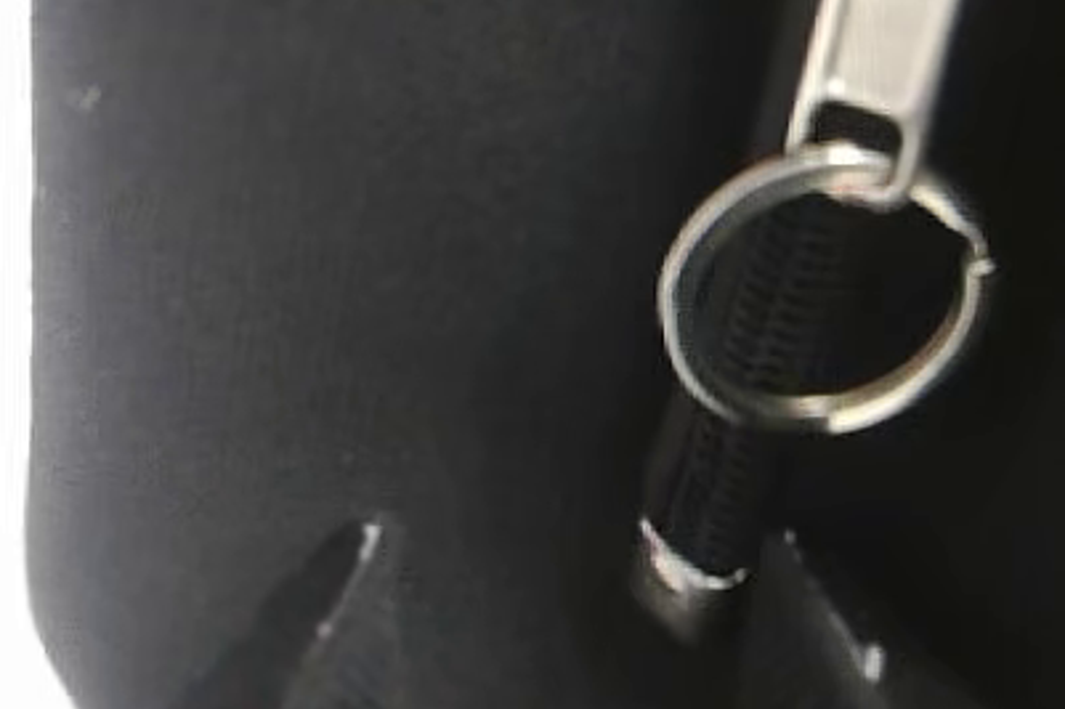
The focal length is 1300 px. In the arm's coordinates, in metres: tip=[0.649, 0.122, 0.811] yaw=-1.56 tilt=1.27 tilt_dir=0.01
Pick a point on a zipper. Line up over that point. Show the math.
Zipper: at (829, 250)
Going straight down, the gripper lands at: (577, 686)
Gap right in the image ≈ 0.017 m
Gap up in the image ≈ 0.010 m
Image right, in the arm's axes = (cos(yaw), sin(yaw)) = (cos(-1.56), sin(-1.56)) = (0.011, -1.000)
Image up, in the arm's axes = (-sin(yaw), cos(yaw)) = (1.000, 0.011)
Move = gap right × image right + gap up × image up = 0.017 × (0.011, -1.000) + 0.010 × (1.000, 0.011) = (0.010, -0.017) m
Target = tip + move = (0.649, 0.122) + (0.010, -0.017) = (0.659, 0.105) m
Length of the move = √(0.010² + (-0.017)²) = 0.01972 m
Lined up already (within 0.02 m)? 0.01972 < 0.02, so yes
